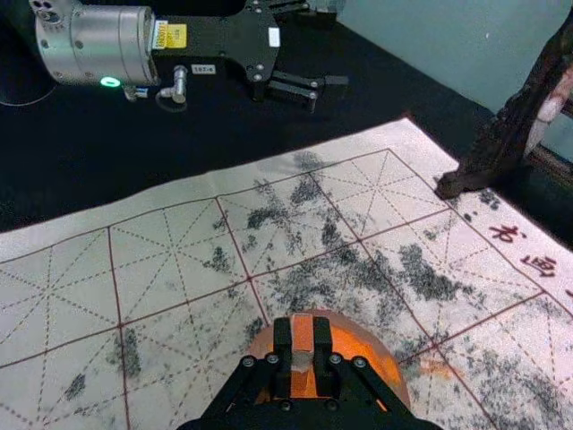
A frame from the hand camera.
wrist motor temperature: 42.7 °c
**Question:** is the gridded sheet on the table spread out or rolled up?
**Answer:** spread out

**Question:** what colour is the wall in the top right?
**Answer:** the wall is a pale blue-green.

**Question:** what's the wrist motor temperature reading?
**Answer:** the wrist motor is reading 42.7 °c.

**Question:** What's the 3D distance the spot at (303, 336) to the orange dish at (385, 363)? I need it in millimetres.
**Answer:** 92 millimeters

**Question:** which one is more distant the spot at (303, 336) or the orange dish at (385, 363)
**Answer:** the orange dish

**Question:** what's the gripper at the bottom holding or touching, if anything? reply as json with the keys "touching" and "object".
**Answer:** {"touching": true, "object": "round orange item"}

**Question:** What's the range from the camera to the spot at pixel (552, 206)? I need it in millimetres.
**Answer:** 318 millimeters

